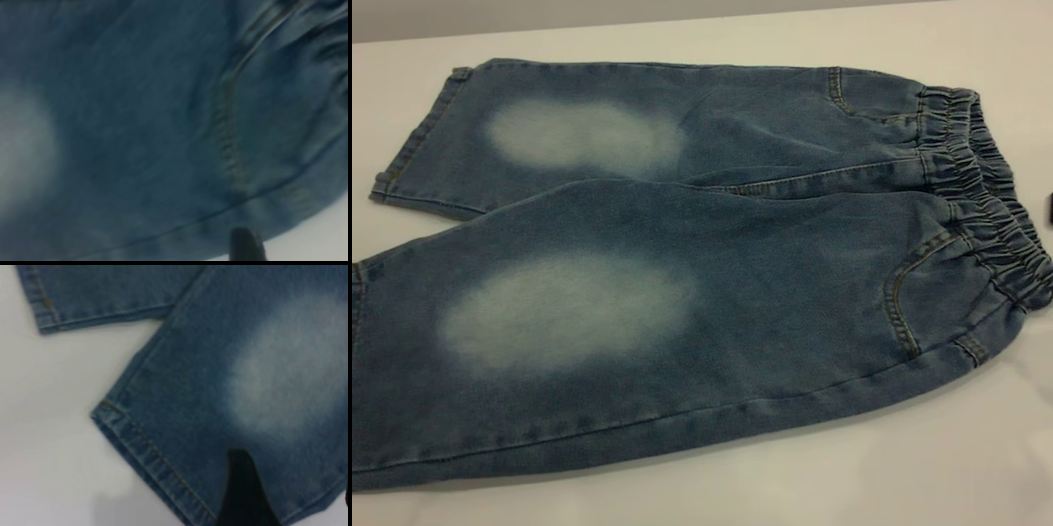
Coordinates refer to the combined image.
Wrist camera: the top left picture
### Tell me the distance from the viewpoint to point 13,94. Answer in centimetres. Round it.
34 centimetres

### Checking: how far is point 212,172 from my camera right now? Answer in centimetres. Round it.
27 centimetres

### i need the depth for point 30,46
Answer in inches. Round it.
13 inches

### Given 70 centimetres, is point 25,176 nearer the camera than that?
yep

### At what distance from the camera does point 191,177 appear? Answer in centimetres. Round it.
27 centimetres

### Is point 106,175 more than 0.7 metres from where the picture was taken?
nope

